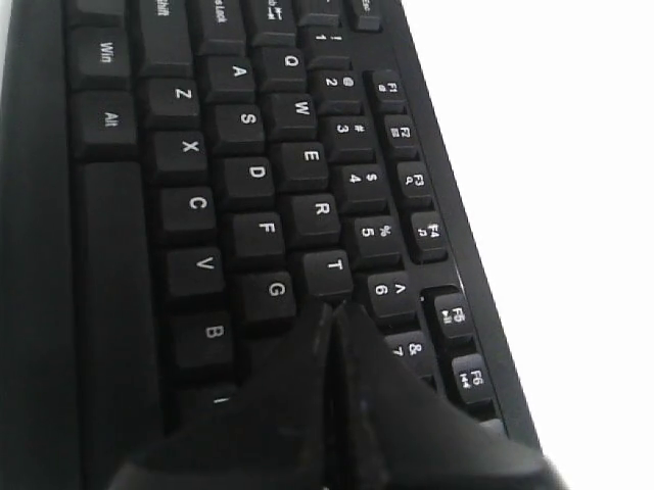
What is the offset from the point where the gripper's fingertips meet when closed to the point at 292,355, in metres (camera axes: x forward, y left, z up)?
(-0.031, 0.007, 0.011)

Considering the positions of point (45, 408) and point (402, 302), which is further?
point (402, 302)

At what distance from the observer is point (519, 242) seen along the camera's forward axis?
8.08 inches

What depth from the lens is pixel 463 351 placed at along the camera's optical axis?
0.502 ft

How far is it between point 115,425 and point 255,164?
0.080m

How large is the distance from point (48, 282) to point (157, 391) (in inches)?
1.55

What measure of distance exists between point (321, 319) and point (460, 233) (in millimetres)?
82

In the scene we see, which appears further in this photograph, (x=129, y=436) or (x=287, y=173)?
(x=287, y=173)

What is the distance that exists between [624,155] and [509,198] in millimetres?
78

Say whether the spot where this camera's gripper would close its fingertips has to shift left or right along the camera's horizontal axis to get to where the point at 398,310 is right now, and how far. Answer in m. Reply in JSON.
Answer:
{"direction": "right", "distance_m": 0.020}

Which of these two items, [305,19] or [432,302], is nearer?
[432,302]

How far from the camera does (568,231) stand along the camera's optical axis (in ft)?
0.708

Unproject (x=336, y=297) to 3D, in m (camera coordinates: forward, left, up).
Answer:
(0.147, -0.003, -0.022)

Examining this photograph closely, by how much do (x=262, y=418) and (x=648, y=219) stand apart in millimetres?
230

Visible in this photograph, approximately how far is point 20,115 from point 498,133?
0.181m

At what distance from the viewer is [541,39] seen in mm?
257

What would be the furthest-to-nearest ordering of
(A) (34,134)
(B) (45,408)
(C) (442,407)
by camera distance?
1. (A) (34,134)
2. (B) (45,408)
3. (C) (442,407)

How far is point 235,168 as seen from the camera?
0.152 metres

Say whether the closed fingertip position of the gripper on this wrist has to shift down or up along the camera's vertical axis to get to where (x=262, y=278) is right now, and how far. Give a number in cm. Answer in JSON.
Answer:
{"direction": "up", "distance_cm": 1.8}

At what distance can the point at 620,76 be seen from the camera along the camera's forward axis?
0.875 feet

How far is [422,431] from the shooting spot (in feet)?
0.208

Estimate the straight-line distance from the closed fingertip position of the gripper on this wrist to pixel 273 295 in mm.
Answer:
30

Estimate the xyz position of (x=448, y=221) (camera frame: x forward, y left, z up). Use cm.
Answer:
(17.1, -4.1, 0.1)

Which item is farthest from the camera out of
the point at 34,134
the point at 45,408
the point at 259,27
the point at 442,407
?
the point at 259,27

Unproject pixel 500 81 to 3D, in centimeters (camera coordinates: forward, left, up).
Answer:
(23.6, -8.1, 6.7)

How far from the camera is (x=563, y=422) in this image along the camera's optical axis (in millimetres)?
181

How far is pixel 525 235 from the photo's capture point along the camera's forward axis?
0.207 meters
